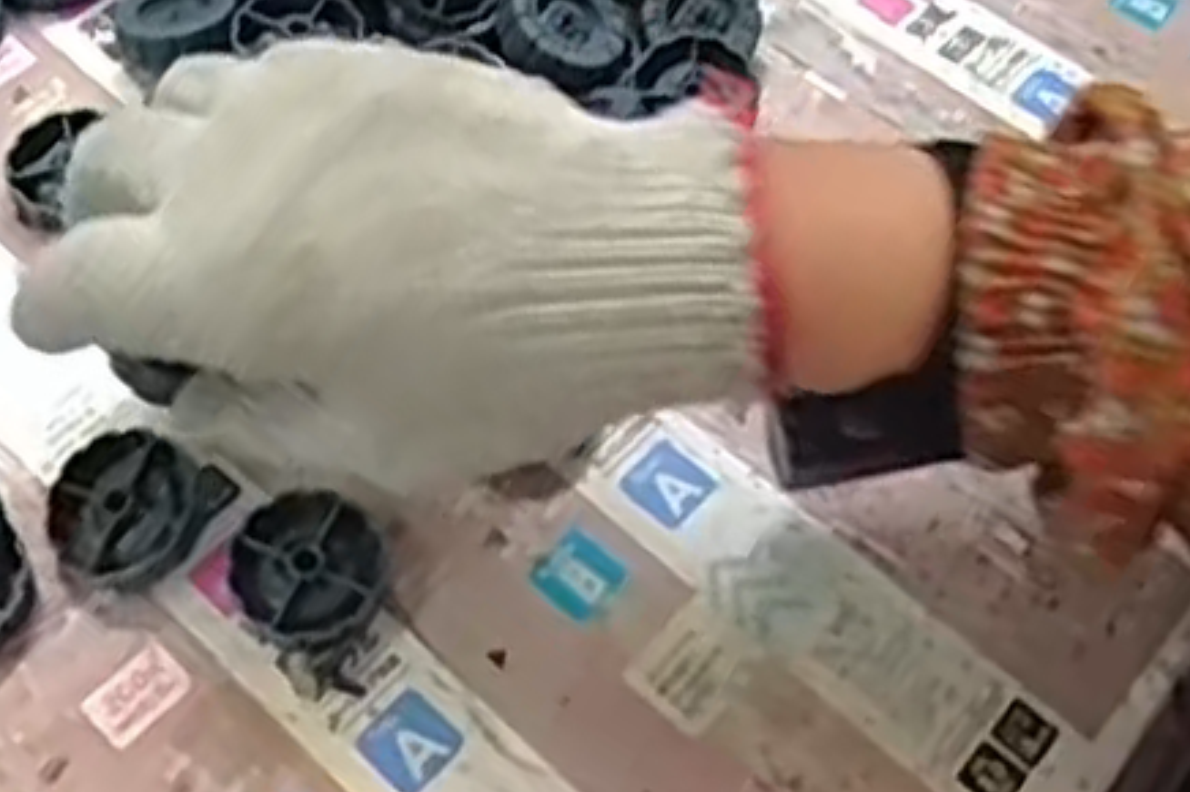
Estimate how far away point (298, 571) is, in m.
0.39
